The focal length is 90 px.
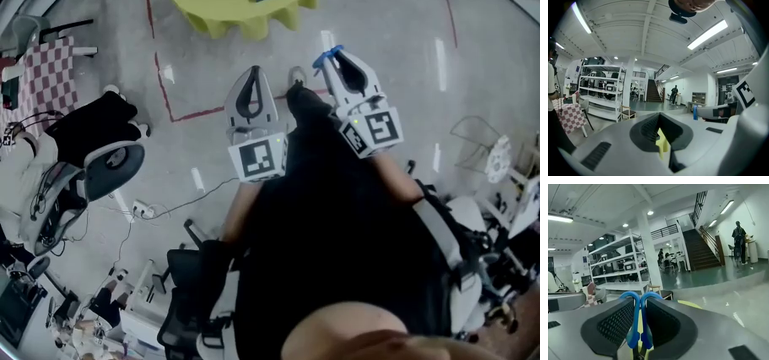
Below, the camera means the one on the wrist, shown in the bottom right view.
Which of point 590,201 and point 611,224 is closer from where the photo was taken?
point 590,201

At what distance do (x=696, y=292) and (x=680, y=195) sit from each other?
239.3 centimetres

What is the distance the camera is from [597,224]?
200.9 cm

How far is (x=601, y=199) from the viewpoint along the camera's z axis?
4.015ft

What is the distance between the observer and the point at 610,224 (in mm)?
2250

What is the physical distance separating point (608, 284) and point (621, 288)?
34.87 inches

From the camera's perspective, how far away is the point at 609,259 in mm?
1980

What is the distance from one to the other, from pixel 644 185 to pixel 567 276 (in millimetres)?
5549

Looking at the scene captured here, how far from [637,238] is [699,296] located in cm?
215.0

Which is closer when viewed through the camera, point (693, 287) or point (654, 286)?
point (654, 286)

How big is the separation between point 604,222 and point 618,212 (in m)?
0.736

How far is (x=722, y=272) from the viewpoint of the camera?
252.4 centimetres

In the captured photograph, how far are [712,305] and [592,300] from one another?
2.247 metres

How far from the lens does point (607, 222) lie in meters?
2.273

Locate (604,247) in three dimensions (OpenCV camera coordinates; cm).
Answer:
(-148.0, -64.4, 197.9)

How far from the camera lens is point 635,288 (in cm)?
194.5

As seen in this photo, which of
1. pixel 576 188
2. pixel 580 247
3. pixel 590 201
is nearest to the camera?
pixel 576 188

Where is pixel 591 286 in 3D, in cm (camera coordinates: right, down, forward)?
(-200.4, 54.9, 217.7)

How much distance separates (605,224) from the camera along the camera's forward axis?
89.45 inches

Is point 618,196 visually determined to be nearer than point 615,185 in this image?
No

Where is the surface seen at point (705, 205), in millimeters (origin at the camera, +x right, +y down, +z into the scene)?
(2035, -2566, 2750)

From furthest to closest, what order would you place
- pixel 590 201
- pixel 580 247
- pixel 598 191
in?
pixel 580 247, pixel 590 201, pixel 598 191

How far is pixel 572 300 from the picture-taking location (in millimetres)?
102
